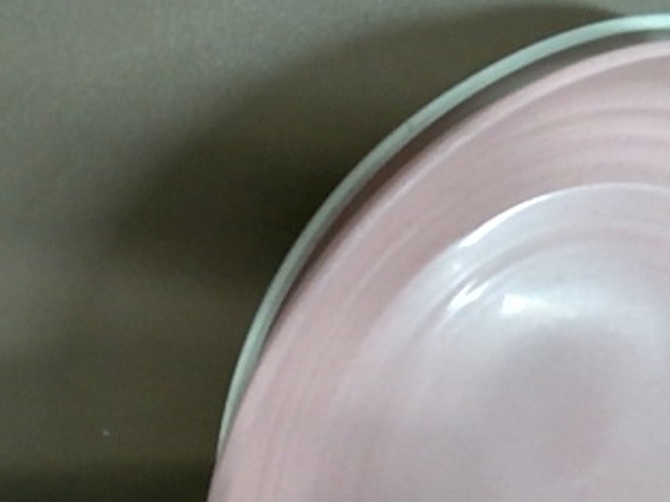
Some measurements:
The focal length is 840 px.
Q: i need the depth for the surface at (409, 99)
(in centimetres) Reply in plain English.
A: I'd say 18.5 centimeters.
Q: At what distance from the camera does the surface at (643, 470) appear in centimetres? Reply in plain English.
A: Approximately 20.5 centimeters.
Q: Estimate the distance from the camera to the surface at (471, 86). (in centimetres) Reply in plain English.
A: About 18.3 centimeters.
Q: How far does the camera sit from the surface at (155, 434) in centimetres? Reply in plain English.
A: That's 18.4 centimeters.
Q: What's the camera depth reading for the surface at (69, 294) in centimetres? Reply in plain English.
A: Its depth is about 16.8 centimeters.
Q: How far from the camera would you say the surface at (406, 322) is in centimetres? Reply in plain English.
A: It's 17.3 centimeters away.
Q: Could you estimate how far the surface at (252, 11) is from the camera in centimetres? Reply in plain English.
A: The depth is 16.7 centimeters.
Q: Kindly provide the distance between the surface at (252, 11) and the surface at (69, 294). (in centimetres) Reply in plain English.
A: Somewhere around 6.8 centimeters.
